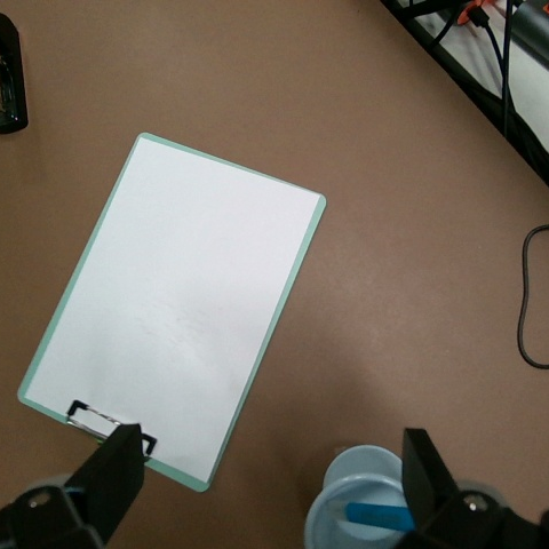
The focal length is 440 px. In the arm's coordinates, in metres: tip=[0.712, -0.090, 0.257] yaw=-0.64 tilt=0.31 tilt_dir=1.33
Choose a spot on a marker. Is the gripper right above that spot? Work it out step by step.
Marker: pixel (390, 517)
Going straight down, the gripper lands at: (326, 385)
Error right in the picture ≈ 0.050 m
Error up in the picture ≈ -0.084 m
Picture right, in the arm's axes = (cos(yaw), sin(yaw)) = (cos(-0.64), sin(-0.64)) = (0.802, -0.597)
Picture up, in the arm's axes = (-sin(yaw), cos(yaw)) = (0.597, 0.802)
Move = error right · picture right + error up · picture up = 0.050 · (0.802, -0.597) + (-0.084) · (0.597, 0.802) = (-0.010, -0.097) m
New position = tip + move = (0.712, -0.090) + (-0.010, -0.097) = (0.702, -0.187) m
Distance to move = √((-0.010)² + (-0.097)²) = 0.098 m
Lined up (within 0.02 m)? 0.098 ≥ 0.02, so no
